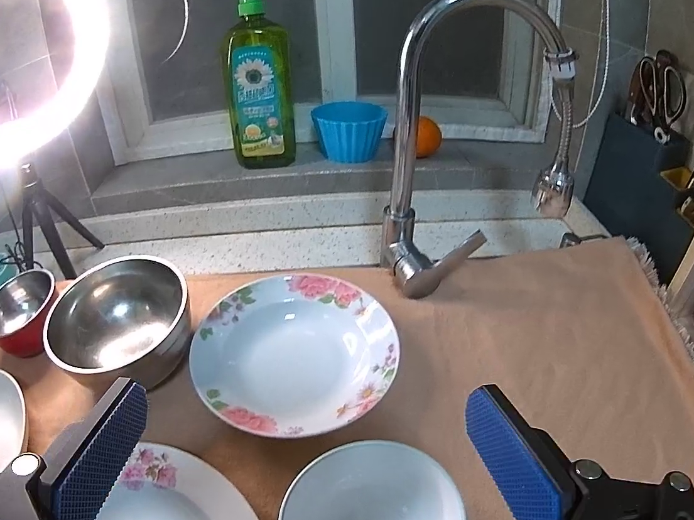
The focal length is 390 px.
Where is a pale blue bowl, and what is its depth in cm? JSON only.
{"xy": [349, 127], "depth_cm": 49.4}
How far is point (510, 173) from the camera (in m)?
0.525
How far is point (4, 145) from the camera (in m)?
0.347
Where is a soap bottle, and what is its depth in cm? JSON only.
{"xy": [255, 50], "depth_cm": 42.7}
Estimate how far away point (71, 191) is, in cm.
52.6
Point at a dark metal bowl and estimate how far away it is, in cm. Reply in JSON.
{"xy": [122, 319], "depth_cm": 35.4}
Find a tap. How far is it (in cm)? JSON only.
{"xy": [419, 277], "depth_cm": 37.3}
